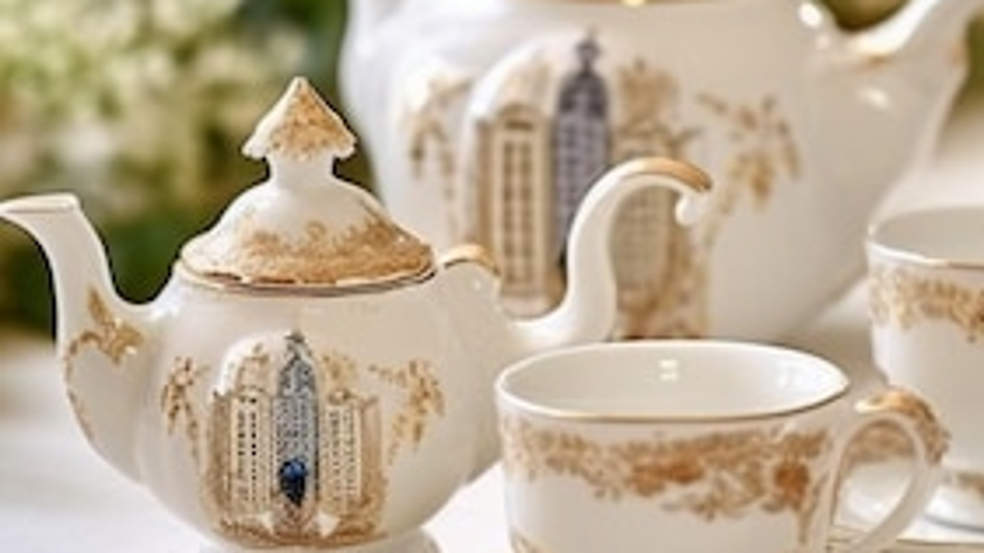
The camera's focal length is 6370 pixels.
The teacup rim seen at (x=688, y=348) — real length? Tell me briefly.
It comes to about 0.08 m.
Report the depth value at the white teacup seen at (x=691, y=505). Tell me briefly.
I'd say 1.44 m.
